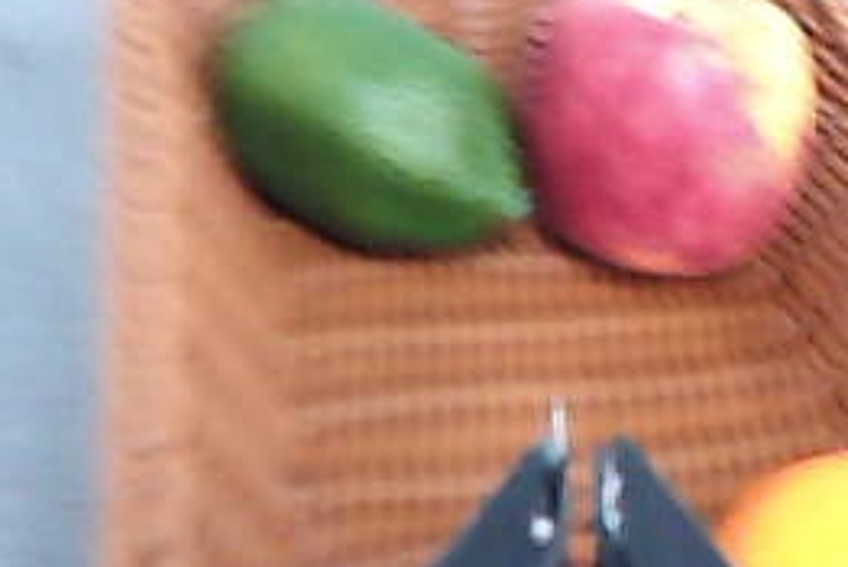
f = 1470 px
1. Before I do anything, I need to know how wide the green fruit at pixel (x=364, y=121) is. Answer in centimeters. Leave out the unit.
5.5
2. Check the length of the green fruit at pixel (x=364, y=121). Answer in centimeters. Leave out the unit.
8.4
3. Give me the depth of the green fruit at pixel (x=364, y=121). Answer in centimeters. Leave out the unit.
34.4
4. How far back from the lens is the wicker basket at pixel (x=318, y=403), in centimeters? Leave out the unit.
33.3
